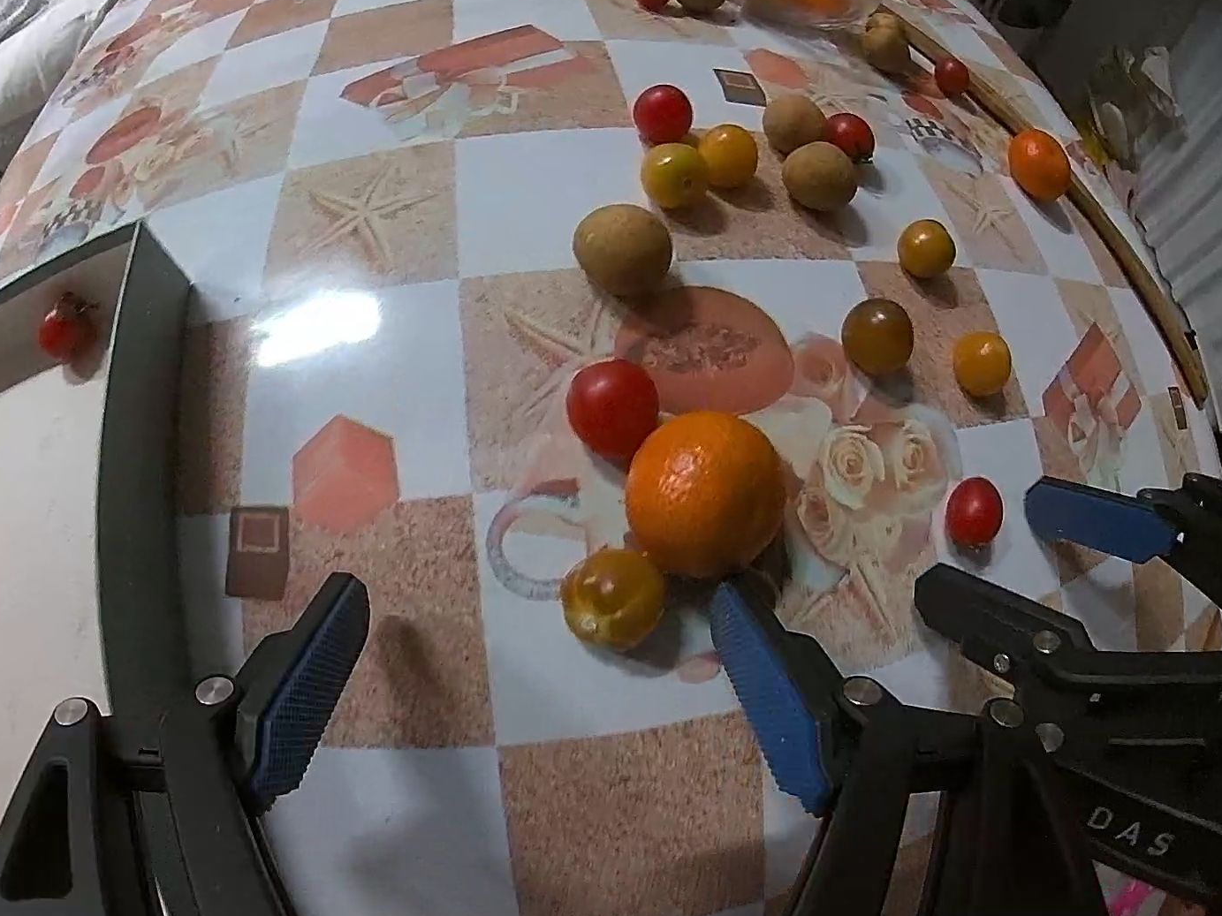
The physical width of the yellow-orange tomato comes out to 2 centimeters.
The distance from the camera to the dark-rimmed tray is 12 centimeters.
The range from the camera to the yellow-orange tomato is 11 centimeters.
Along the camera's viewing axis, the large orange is 10 centimeters out.
